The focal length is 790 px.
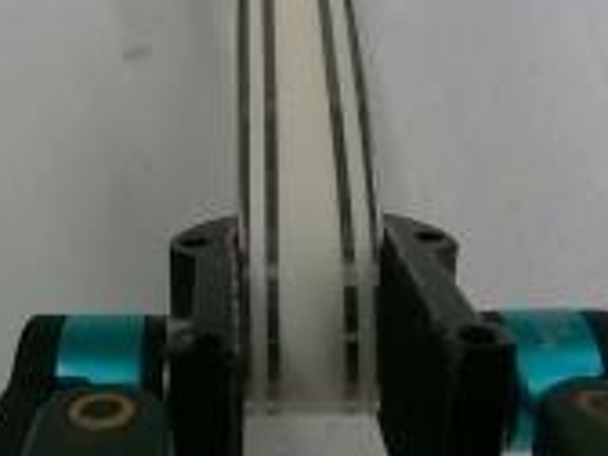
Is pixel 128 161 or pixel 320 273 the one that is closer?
pixel 320 273

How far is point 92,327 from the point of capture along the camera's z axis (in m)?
0.08

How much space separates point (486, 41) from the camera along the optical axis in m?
0.14

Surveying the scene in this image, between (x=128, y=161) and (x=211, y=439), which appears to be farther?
(x=128, y=161)

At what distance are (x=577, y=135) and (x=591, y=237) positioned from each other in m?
0.02

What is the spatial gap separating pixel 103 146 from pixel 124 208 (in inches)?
0.44

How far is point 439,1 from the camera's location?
14.1 cm

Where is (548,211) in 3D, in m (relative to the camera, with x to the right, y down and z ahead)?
(0.040, -0.003, 0.136)

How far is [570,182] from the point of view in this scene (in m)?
0.14

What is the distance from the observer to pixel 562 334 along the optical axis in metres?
0.08

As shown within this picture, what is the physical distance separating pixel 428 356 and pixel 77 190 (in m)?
0.07

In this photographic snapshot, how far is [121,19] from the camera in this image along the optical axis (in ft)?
0.44

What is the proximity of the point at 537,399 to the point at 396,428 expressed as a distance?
18 millimetres

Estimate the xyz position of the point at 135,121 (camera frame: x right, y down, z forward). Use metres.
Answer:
(-0.028, -0.018, 0.130)

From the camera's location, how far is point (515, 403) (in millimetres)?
75

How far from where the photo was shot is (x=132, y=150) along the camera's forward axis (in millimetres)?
129

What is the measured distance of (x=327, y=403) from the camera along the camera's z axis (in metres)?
0.09

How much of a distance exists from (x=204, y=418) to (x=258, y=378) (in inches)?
0.52

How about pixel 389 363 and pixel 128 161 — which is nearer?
pixel 389 363

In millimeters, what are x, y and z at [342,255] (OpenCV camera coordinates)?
(4, 3, 82)
